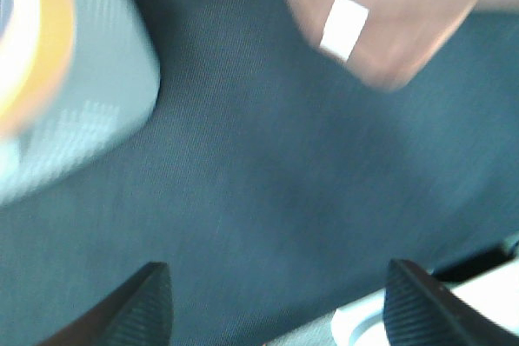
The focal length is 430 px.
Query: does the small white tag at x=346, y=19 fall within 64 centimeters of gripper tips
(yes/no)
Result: Yes.
